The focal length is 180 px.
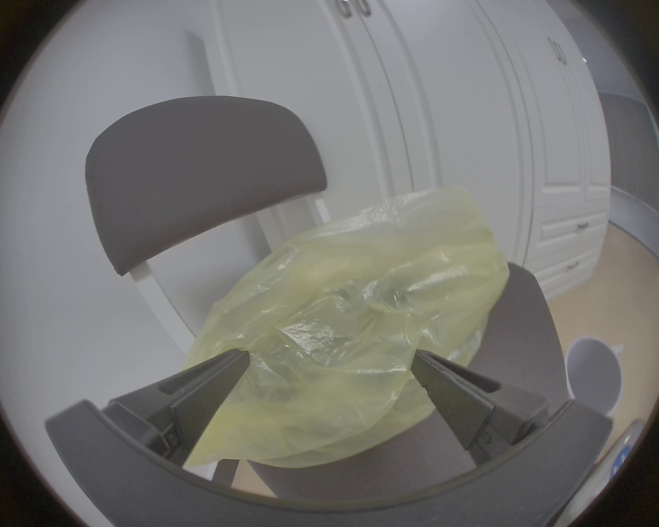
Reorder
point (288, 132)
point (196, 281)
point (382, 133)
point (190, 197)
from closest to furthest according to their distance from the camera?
point (190, 197)
point (288, 132)
point (382, 133)
point (196, 281)

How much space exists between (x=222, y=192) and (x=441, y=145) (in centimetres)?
45.0

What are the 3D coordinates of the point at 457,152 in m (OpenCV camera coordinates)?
(0.300, -0.264, 0.314)

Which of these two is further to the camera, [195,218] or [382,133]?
[382,133]

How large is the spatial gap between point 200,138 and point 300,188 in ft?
0.610

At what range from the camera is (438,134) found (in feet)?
0.999

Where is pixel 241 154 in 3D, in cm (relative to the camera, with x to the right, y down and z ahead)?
(-12.8, -16.0, 21.7)

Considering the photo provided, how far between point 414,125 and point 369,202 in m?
0.208

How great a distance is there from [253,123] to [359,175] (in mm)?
245

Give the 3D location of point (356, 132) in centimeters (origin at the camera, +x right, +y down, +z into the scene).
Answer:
(5.9, -28.8, 33.0)

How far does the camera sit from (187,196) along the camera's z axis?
6.67 inches

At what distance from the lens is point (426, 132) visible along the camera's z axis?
0.308 meters

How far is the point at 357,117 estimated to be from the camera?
31.3 centimetres

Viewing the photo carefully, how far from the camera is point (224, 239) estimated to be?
542 mm

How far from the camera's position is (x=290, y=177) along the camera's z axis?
0.289 meters

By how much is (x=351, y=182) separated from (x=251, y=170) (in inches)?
9.10

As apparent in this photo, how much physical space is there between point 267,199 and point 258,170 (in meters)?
0.048

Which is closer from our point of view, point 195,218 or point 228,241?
point 195,218

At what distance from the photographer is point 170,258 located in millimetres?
398

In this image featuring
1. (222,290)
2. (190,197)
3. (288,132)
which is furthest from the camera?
(222,290)

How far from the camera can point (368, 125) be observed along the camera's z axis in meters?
0.319

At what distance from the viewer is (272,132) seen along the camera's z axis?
0.833ft
